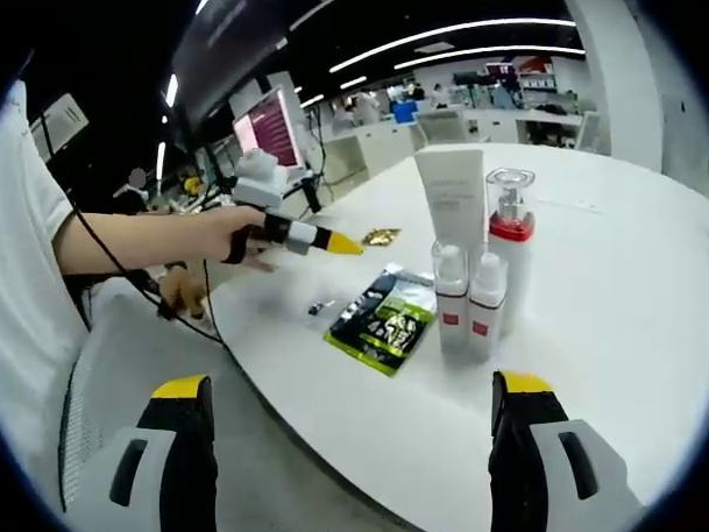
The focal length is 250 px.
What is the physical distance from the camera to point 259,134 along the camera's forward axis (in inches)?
24.25

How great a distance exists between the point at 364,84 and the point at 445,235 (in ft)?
18.832

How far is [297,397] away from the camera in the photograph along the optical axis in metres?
0.249

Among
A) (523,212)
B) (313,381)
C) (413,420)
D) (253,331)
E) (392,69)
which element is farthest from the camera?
(392,69)

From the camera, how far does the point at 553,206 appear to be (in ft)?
1.248

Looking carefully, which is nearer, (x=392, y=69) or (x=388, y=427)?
(x=388, y=427)

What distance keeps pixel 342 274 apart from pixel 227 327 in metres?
0.236

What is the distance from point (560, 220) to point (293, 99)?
16.377 feet

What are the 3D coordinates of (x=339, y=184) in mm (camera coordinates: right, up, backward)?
(-230, 1254, -3653)

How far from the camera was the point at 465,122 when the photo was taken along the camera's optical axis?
5.266 feet

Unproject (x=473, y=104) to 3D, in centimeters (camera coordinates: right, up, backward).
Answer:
(266.6, 363.3, -418.3)

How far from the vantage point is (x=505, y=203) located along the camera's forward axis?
16.4cm

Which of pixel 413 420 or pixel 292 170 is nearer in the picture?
pixel 413 420

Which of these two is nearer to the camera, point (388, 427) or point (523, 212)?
point (523, 212)

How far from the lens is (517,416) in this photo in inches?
2.43

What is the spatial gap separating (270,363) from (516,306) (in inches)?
12.06

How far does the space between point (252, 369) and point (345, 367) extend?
141mm

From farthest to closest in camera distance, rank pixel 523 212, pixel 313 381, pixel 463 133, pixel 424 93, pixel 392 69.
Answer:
pixel 424 93, pixel 392 69, pixel 463 133, pixel 313 381, pixel 523 212

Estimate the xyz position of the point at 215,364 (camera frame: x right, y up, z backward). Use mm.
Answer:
(-220, -157, -325)

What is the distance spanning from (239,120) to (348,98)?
16.203ft

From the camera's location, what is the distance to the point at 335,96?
4.373 meters

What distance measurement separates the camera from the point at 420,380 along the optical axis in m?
0.224

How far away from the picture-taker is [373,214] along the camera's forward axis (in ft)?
1.929
